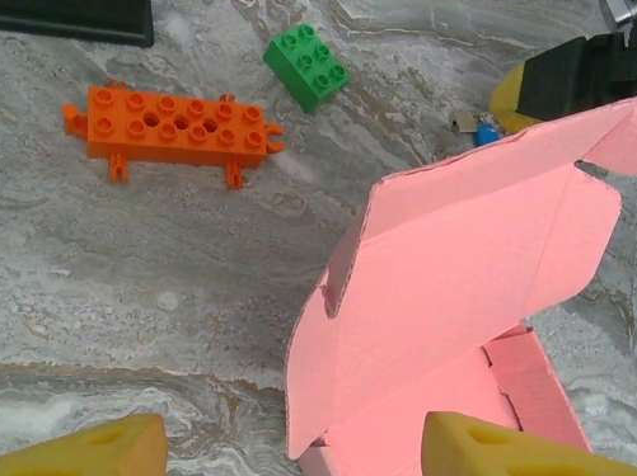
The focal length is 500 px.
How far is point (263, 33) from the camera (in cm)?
33.3
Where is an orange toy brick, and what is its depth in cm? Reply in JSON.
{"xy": [129, 126], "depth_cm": 25.4}
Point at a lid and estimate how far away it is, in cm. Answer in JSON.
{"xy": [471, 241], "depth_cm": 21.8}
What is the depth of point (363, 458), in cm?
27.4
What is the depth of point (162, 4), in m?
0.31
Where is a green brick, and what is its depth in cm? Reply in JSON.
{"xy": [300, 60], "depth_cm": 30.9}
